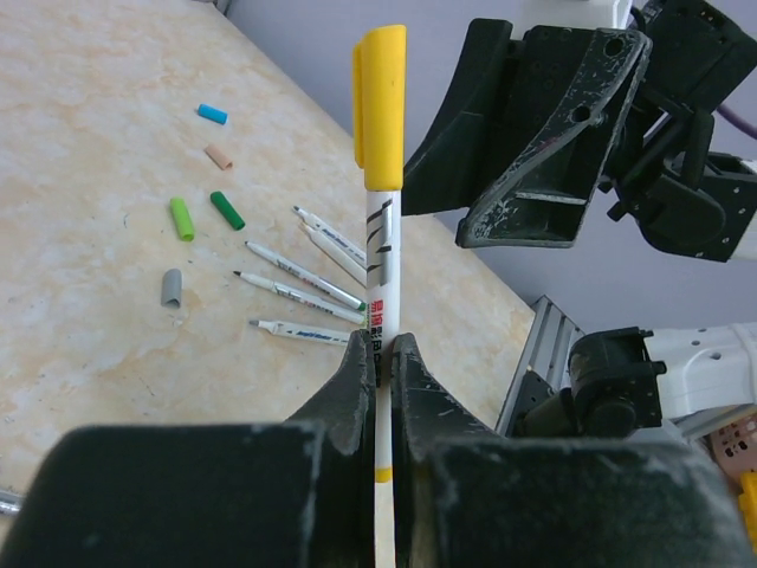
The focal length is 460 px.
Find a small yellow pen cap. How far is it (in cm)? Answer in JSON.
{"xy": [380, 56], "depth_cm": 11.6}
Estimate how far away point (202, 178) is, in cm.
45.3
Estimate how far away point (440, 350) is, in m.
0.500
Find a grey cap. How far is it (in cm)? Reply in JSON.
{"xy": [172, 278], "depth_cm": 34.6}
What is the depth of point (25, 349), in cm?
26.6
